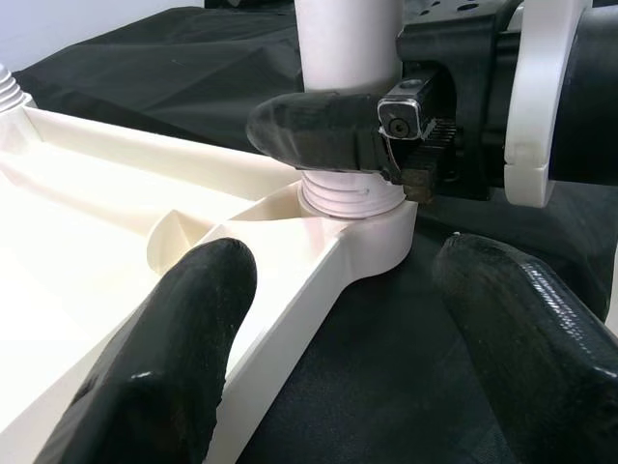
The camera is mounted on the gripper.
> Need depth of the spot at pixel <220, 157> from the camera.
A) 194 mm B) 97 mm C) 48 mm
A)
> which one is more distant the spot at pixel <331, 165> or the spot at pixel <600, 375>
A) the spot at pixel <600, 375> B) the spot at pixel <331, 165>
B)
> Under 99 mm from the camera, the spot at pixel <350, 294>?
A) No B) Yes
A)
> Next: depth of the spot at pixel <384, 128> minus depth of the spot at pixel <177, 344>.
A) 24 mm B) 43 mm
B)
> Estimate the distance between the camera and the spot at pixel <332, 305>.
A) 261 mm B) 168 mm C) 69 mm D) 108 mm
B)
